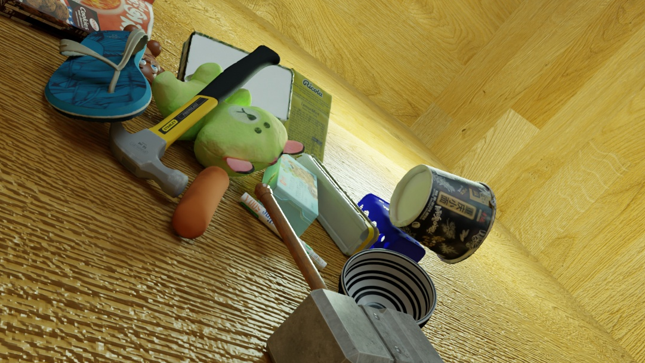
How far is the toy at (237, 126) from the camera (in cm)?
77.0
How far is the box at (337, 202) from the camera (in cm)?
90.4
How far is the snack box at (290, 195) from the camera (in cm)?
82.9
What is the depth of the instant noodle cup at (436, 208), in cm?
84.3
